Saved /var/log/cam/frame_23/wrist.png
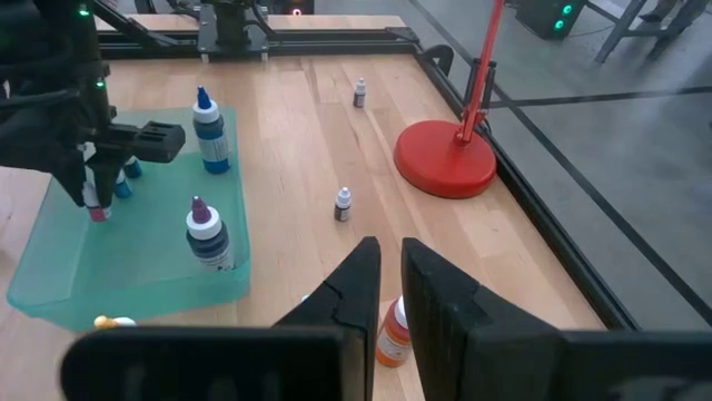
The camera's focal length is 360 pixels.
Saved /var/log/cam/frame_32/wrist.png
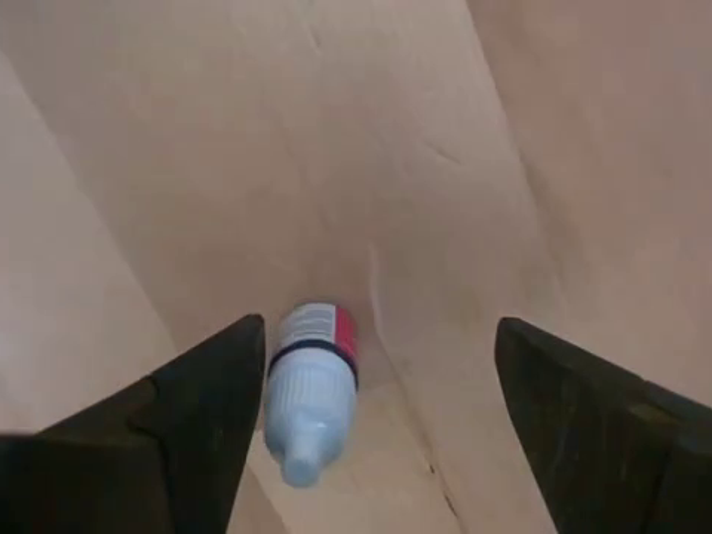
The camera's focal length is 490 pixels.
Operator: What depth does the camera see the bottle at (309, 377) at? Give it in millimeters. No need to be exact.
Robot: 85 mm
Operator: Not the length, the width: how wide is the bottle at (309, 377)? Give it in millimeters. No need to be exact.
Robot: 17 mm
